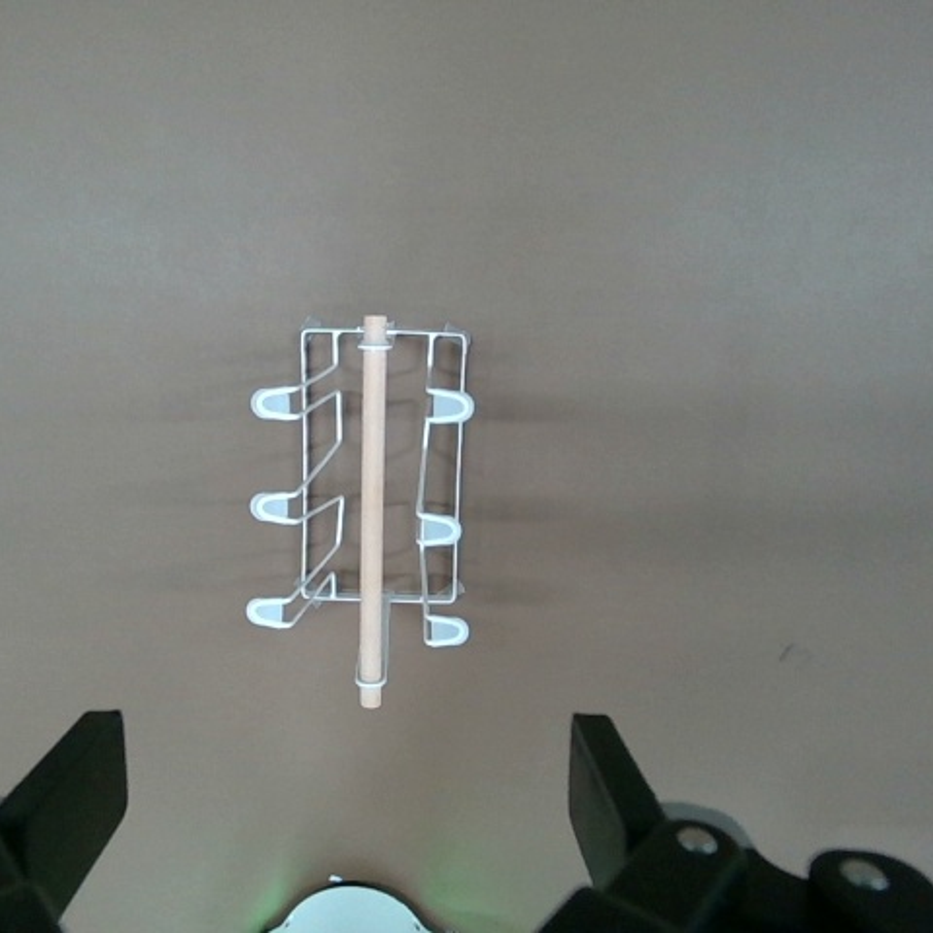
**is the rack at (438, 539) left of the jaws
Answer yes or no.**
No

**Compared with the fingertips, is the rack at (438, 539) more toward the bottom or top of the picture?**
Top

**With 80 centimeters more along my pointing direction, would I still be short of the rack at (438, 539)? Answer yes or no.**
No

